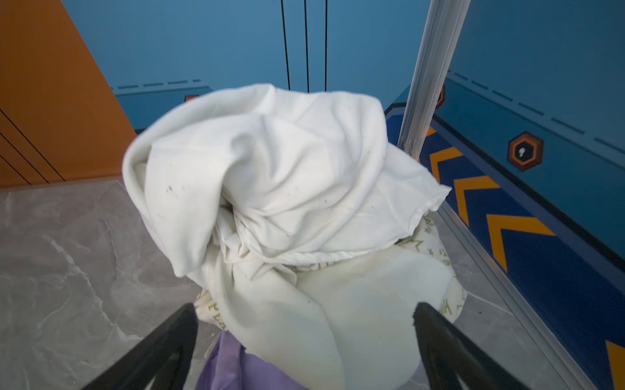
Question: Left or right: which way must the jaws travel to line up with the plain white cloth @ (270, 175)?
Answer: left

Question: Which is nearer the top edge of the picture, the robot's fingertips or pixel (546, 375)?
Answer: the robot's fingertips

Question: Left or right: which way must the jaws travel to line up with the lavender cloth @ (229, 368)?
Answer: left

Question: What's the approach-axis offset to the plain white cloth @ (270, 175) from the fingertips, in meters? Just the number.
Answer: 0.097

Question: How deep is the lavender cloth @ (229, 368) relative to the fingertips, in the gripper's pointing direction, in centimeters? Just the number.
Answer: 4.1

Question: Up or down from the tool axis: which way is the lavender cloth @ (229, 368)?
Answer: down

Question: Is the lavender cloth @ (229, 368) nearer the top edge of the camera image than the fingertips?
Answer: no

